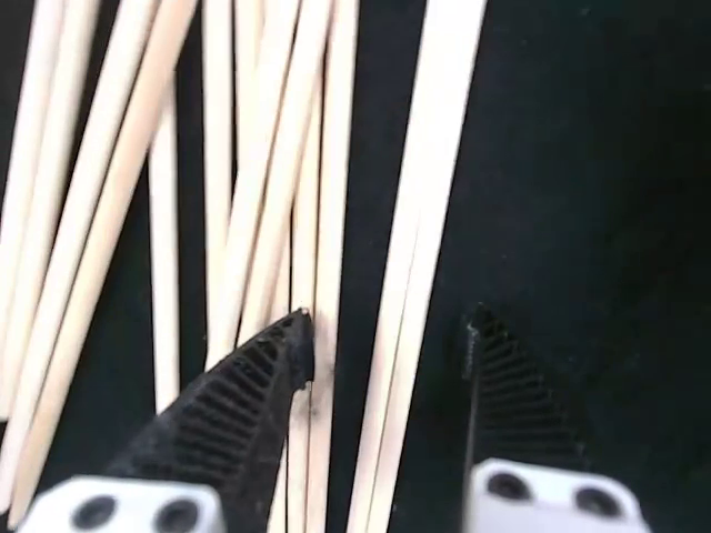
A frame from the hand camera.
Operator: I'm trying to figure out if point (369,339) or point (271,348) is closer to the camera. Which?
Robot: point (271,348)
Operator: How far do you reckon point (271,348) is from point (479,120)?
Robot: around 70mm
Operator: Estimate the distance between the camera and point (246,359).
Robot: around 107mm
Operator: please estimate depth for point (24,384)
Robot: around 136mm
Operator: Estimate the distance between the camera and point (479,120).
Robot: around 115mm
